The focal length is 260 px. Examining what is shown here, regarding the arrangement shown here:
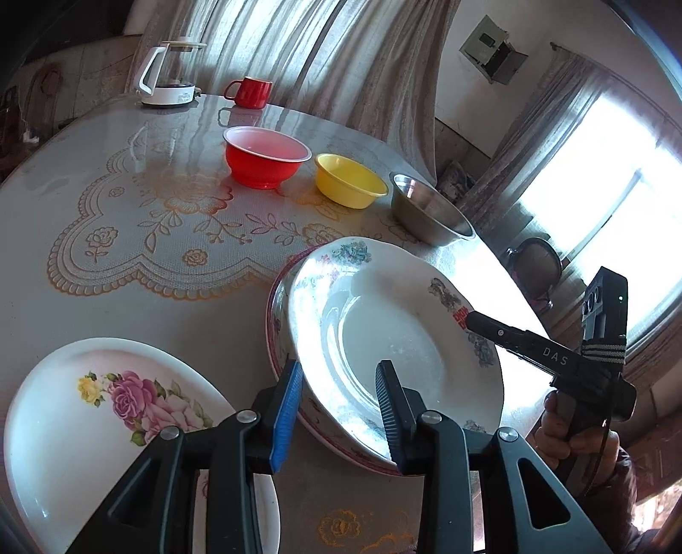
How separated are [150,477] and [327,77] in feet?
6.560

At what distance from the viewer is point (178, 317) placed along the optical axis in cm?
15.3

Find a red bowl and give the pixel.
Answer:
(267, 157)

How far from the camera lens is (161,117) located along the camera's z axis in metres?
0.338

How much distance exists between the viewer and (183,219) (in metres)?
0.208

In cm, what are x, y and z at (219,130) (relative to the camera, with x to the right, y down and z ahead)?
(-21.9, -30.9, 37.4)

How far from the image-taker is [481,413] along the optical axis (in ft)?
0.558

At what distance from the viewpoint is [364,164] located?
535mm

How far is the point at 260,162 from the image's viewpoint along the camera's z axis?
248mm

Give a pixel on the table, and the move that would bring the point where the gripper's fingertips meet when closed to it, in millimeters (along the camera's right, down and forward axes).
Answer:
[140, 298], offset (-138, -34, 15)

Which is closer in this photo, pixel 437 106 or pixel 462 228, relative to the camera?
pixel 462 228

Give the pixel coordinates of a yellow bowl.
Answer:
[349, 181]

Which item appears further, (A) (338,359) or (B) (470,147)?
(B) (470,147)

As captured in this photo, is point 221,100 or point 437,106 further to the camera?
point 437,106

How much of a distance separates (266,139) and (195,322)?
0.281 meters

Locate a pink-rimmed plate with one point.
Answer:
[276, 315]

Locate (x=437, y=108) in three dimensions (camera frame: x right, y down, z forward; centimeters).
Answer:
(92.2, -177.4, 185.7)

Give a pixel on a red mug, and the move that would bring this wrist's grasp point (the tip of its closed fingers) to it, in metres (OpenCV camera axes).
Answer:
(251, 92), offset (-0.223, -0.563, 0.362)

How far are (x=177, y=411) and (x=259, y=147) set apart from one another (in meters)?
0.334

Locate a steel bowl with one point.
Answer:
(429,210)

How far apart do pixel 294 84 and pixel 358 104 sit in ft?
1.529

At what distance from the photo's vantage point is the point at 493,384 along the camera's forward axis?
0.614 feet

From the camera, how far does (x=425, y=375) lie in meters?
0.204
